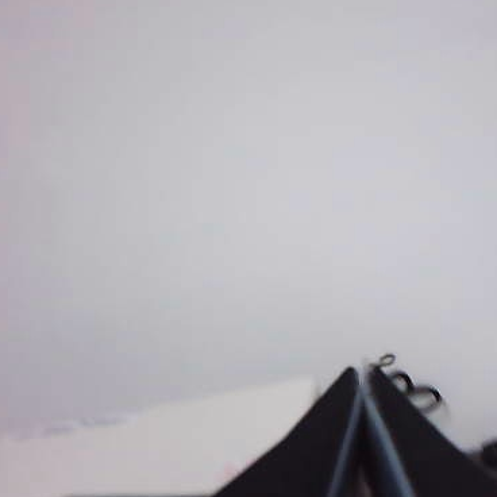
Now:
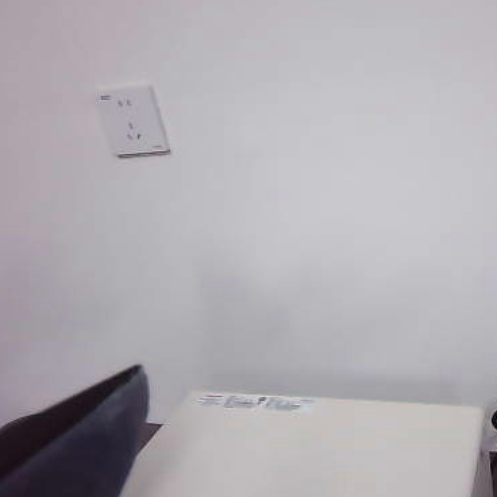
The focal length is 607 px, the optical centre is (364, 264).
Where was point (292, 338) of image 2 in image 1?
[115, 383]
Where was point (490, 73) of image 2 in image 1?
[278, 90]
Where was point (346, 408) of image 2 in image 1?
[173, 403]
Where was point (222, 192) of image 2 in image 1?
[26, 233]
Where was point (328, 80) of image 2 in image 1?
[131, 109]
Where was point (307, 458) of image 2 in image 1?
[130, 443]
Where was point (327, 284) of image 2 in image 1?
[149, 314]
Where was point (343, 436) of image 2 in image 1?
[170, 421]
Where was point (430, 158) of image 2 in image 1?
[236, 171]
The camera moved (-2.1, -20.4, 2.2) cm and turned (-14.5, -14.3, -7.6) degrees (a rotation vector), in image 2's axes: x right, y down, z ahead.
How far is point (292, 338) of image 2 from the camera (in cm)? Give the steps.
In image 1: (115, 383)
Lens distortion: small
Without the rotation = (115, 383) rotated by (14.5, 14.3, 7.6) degrees = (278, 203)
Parallax in y = 203 - 338 = -135 px
Pixels from centre = 203 - 264 = -61 px
Depth = (focal length * move down - pixels from centre * move ahead) / parallax = (607 * (-20.4) - (-61) * 2.2) / (-135) = (-12382.8 - (-134.2)) / (-135) = -12248.6 / (-135) = 90.7 cm
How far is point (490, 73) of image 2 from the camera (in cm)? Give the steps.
In image 1: (278, 90)
Lens distortion: small
Without the rotation = (278, 90) rotated by (14.5, 14.3, 7.6) degrees = (467, -95)
Parallax in y = -95 - 73 = -168 px
Pixels from centre = -95 - 264 = -359 px
Depth = (focal length * move down - pixels from centre * move ahead) / parallax = (607 * (-20.4) - (-359) * 2.2) / (-168) = (-12382.8 - (-789.8)) / (-168) = -11593 / (-168) = 69.0 cm
